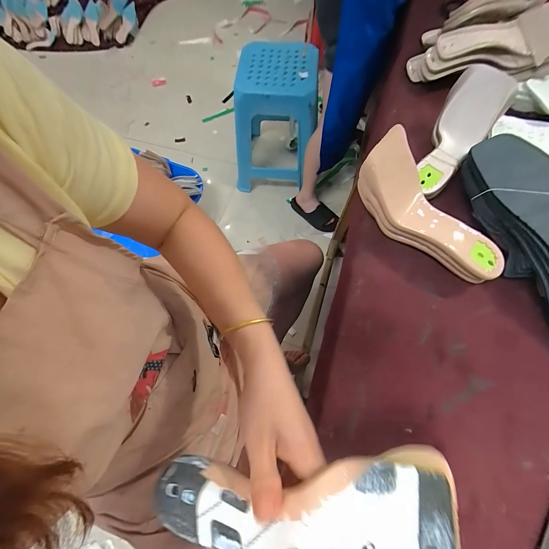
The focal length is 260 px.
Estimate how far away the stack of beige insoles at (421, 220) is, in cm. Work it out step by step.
Opposite edges: (375, 144), (484, 282)
True size ≈ 25.4 cm
Size in the image = √((484 − 375)² + (282 − 144)²) = 176 px
Depth = focal length × true size / size in the image = 260 × 25.4 / 176 = 37.5 cm
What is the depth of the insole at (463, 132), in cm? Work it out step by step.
Opposite edges: (509, 74), (421, 190)
True size ≈ 24.3 cm
Size in the image = √((509 − 421)² + (190 − 74)²) = 146 px
Depth = focal length × true size / size in the image = 260 × 24.3 / 146 = 43.3 cm
